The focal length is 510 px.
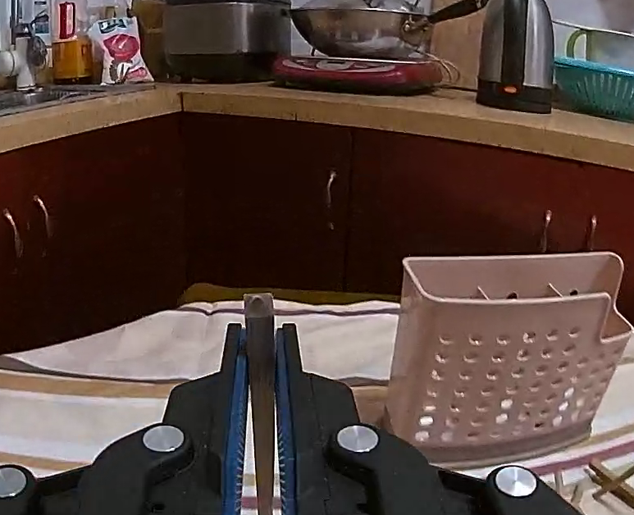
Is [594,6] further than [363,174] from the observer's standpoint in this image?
Yes

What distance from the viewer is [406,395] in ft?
1.07

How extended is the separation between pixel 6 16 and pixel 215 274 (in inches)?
33.57

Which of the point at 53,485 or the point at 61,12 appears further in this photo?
the point at 61,12

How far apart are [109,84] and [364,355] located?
85.8 centimetres

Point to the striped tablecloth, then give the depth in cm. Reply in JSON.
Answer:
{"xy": [0, 426], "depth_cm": 33.4}

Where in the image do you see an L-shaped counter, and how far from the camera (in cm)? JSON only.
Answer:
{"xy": [344, 112], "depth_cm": 78.0}

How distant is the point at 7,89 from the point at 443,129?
101.8 centimetres

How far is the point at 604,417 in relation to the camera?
0.39 m

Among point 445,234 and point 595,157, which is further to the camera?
point 445,234

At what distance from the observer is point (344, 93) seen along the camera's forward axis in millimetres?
861

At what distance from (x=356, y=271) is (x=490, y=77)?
41.8 cm

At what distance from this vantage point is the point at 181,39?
98.6 centimetres

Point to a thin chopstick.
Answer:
(262,465)

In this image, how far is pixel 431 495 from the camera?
68mm

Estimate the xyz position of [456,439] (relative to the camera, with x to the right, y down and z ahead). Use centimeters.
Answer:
(10.1, 13.1, 33.7)

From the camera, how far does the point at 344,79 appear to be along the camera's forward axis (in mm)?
873

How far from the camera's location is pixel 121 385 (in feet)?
1.34

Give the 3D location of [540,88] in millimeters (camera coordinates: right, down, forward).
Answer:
(401, -286, 797)

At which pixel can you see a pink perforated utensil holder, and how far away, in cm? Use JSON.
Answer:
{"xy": [501, 367], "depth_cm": 30.9}

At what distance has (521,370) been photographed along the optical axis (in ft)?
1.03
